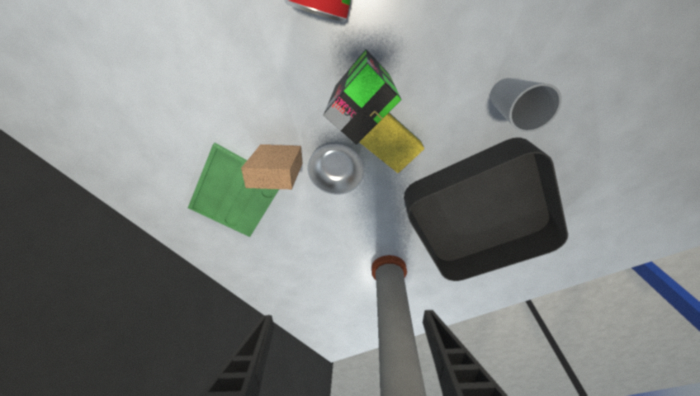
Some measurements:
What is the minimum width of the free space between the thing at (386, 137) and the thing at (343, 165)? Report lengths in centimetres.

roughly 1.9 cm

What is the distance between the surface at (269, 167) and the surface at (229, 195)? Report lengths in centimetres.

roughly 19.2 cm

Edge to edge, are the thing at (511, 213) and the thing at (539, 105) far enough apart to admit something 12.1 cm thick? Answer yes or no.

no

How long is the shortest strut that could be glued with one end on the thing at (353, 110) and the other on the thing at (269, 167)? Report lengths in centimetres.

roughly 12.7 cm

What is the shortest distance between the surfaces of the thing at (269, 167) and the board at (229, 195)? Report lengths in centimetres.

roughly 1.5 cm

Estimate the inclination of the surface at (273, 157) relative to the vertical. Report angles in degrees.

roughly 0 deg

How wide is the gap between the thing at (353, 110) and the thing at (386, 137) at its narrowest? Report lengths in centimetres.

roughly 2.7 cm

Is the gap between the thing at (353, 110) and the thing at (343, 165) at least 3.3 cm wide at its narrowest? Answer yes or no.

yes

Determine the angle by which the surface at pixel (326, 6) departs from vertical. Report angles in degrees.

roughly 66 deg

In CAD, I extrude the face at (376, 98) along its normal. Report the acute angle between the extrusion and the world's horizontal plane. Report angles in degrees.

roughly 90 deg

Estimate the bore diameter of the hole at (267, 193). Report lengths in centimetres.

roughly 2.4 cm

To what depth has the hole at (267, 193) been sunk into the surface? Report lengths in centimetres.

roughly 0.3 cm

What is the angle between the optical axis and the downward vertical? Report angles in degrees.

roughly 34 deg

